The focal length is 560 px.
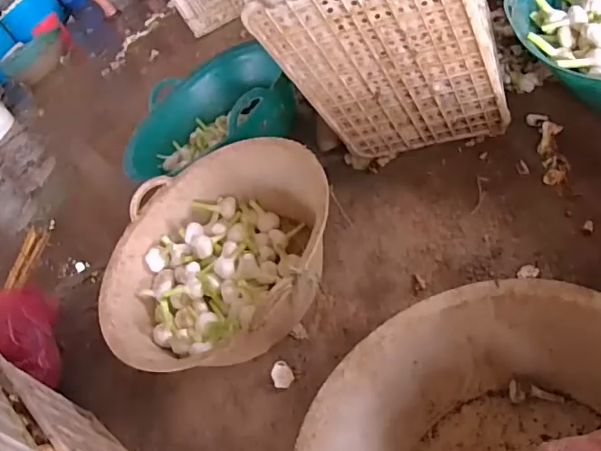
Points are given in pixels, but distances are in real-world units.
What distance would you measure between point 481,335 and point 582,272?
243 millimetres

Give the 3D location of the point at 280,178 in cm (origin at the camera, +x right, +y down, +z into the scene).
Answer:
(-4.4, -9.9, 118.7)

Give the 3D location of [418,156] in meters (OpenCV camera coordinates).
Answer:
(0.250, -0.153, 1.183)

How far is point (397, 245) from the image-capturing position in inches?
41.44

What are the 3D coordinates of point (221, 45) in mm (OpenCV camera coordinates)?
(-364, -784, 2319)

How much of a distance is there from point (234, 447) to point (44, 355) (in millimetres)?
506

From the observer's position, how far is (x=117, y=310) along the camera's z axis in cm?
111.3

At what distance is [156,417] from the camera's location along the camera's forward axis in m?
1.08

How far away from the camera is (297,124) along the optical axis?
1.49 meters

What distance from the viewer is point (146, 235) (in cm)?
125.5

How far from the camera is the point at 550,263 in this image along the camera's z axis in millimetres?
870

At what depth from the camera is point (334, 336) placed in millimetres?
973

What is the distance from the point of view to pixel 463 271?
94.2 cm

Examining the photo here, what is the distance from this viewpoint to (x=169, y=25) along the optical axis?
9.441 feet
